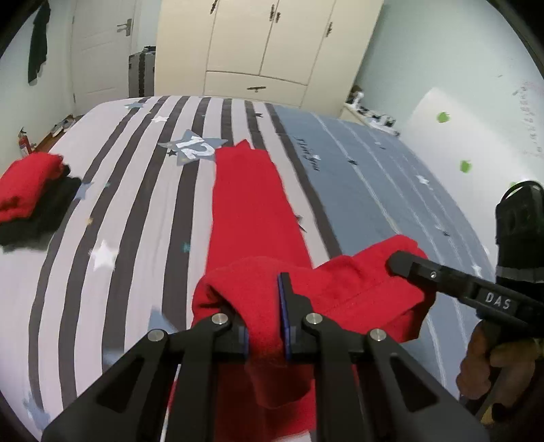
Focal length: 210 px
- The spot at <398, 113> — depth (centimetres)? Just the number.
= 119.1
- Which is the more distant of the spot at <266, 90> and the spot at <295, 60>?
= spot at <266, 90>
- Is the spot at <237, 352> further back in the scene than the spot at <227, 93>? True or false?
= false
